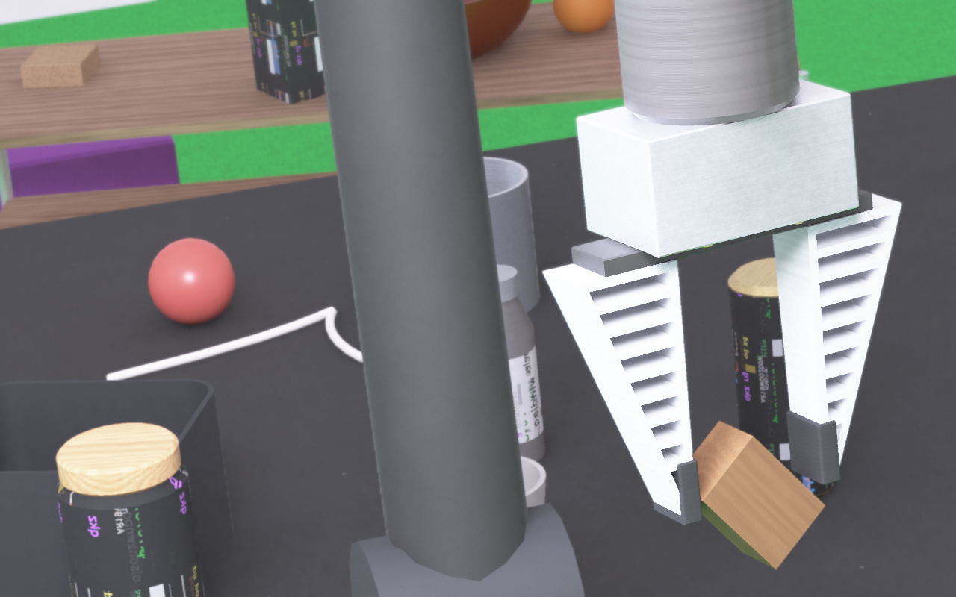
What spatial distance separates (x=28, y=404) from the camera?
2.040m

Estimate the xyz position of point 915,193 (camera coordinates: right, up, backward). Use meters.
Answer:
(0.307, 0.074, -2.450)

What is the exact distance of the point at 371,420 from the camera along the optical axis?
64.34 inches

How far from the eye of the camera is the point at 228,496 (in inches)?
79.55

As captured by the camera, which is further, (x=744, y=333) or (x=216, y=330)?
(x=216, y=330)

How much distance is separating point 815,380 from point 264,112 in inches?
83.70

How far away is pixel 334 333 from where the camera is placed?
2292 mm

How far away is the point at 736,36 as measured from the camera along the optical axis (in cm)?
108.0

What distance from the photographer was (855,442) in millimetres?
2061

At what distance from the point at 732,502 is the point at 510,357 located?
0.917 meters

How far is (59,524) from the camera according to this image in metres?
1.919

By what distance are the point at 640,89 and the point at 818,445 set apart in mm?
140

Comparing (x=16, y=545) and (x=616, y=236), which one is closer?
(x=616, y=236)

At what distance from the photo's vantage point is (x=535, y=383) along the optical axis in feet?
6.788

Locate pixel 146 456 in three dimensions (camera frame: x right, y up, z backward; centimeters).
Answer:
(-16.9, -8.0, -177.7)

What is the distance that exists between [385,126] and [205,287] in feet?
2.516

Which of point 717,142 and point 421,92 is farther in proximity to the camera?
point 421,92
